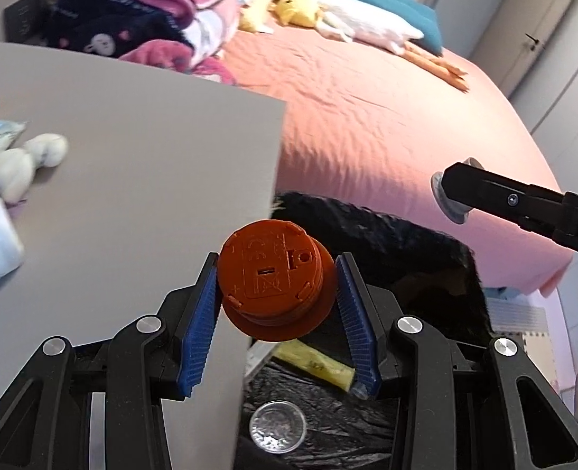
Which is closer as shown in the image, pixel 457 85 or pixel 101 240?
pixel 101 240

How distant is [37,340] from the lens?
157 mm

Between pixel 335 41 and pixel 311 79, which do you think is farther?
pixel 335 41

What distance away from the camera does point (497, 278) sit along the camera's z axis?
118.8cm

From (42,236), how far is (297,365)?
1.339ft

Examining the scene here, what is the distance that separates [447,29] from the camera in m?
3.10

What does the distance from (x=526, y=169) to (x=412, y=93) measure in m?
0.62

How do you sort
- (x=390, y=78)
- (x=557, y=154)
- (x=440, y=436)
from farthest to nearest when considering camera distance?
(x=557, y=154)
(x=390, y=78)
(x=440, y=436)

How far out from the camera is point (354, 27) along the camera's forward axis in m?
1.24

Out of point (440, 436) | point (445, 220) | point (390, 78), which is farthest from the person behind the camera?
point (390, 78)

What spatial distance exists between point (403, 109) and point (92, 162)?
105.7 cm

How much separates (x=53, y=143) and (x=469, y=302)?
532 mm

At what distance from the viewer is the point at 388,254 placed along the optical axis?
18.13 inches

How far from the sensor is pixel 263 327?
10.9 centimetres

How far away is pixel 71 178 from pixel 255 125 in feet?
0.63

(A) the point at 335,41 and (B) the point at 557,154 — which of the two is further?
(B) the point at 557,154

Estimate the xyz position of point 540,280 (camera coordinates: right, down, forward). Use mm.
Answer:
(1198, 266, 1212)

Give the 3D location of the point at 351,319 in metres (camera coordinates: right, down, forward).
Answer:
(0.019, 0.026, 0.095)

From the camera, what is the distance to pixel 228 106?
33.1 cm

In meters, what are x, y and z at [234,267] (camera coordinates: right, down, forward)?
(-0.018, 0.011, 0.106)

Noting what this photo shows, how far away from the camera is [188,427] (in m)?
0.17

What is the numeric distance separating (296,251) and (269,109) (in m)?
0.28

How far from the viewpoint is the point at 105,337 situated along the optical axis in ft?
0.59
